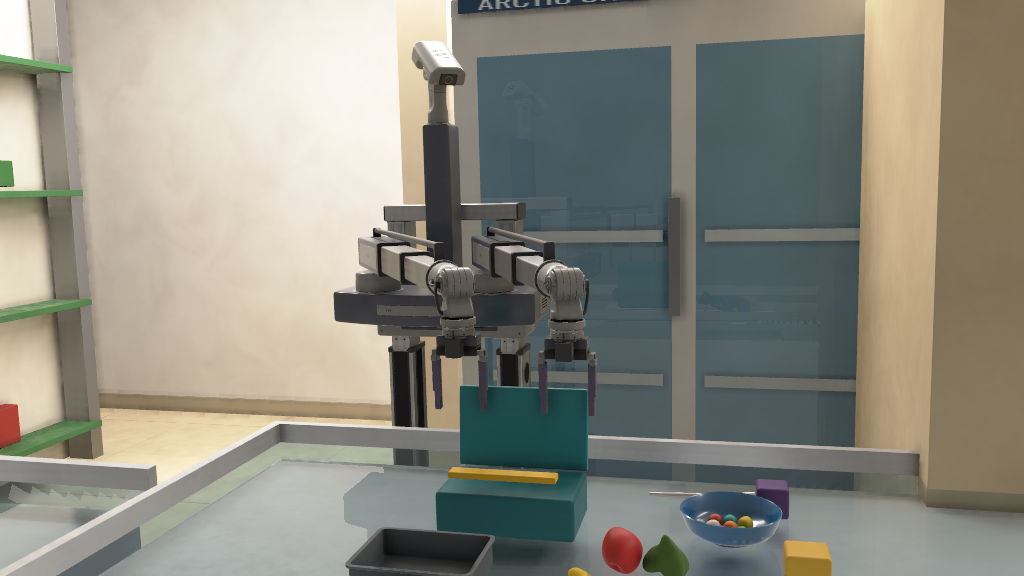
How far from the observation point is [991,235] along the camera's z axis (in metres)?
1.711

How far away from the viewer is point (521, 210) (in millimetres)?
2604

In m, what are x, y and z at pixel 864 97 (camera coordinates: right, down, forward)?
(1.071, -0.579, 2.628)

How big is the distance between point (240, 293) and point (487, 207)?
324.4 centimetres

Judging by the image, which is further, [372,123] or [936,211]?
[372,123]

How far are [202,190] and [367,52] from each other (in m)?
1.369

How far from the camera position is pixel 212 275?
5.412 meters

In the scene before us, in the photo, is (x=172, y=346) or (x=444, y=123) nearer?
(x=444, y=123)

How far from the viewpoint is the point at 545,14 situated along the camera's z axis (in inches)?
116.14

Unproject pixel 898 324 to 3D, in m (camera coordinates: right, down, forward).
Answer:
(0.939, 0.089, 2.102)

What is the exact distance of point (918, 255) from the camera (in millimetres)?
1891

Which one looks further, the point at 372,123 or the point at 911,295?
the point at 372,123

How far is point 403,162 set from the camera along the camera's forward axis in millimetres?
3660

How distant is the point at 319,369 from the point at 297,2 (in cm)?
218.7

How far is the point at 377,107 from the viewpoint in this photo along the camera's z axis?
16.473ft

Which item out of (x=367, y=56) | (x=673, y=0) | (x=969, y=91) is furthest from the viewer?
(x=367, y=56)

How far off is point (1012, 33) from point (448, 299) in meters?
1.197

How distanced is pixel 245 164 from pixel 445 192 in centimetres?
315.8

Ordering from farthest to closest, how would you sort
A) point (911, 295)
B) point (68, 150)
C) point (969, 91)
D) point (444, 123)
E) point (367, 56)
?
point (367, 56)
point (68, 150)
point (444, 123)
point (911, 295)
point (969, 91)

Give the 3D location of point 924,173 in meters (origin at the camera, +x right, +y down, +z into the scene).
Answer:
(0.877, -0.243, 1.839)

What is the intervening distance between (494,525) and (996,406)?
3.423 ft

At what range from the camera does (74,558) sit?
1527 millimetres

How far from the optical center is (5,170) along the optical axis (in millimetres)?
3961
